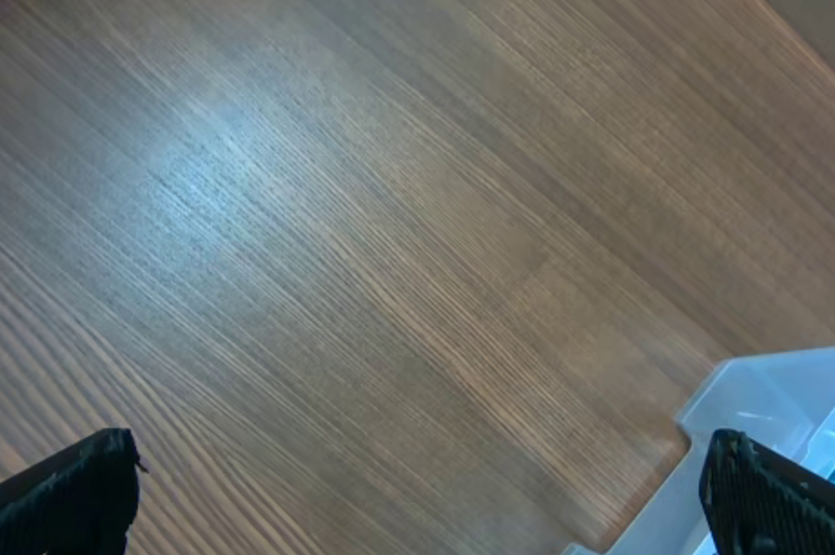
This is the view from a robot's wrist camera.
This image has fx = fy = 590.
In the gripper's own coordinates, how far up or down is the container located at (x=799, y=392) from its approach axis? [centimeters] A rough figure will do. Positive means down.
16
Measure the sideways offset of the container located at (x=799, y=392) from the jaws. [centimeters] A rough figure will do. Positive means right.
23
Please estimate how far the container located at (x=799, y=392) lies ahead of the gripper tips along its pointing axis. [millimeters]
214
